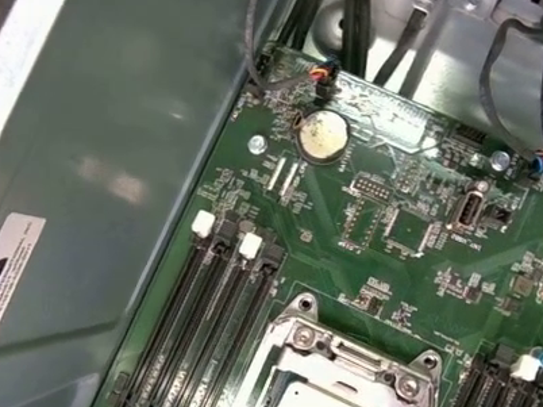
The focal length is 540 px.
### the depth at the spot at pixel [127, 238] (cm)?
approx. 18.4 centimetres

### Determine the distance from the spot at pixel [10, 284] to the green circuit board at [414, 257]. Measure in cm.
approx. 15.3 centimetres

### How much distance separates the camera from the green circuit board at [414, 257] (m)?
approx. 0.218 metres

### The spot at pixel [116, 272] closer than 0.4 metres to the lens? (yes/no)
yes

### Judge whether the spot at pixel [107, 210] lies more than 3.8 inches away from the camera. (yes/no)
yes

